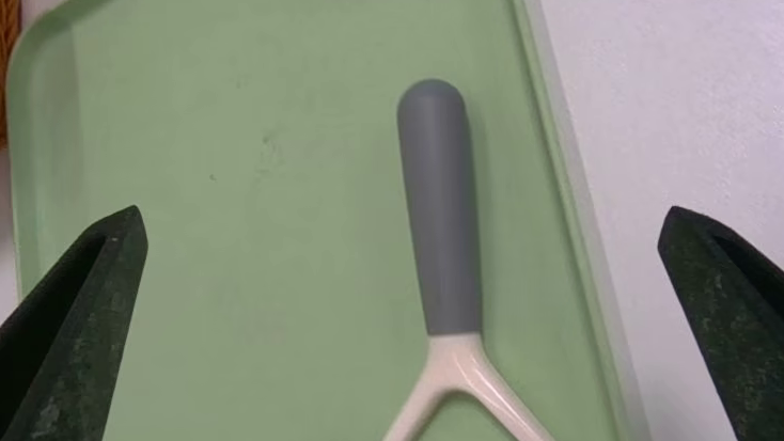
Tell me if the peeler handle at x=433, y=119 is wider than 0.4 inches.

Yes.

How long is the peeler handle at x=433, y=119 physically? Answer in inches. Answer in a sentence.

It's about 3.2 inches long.

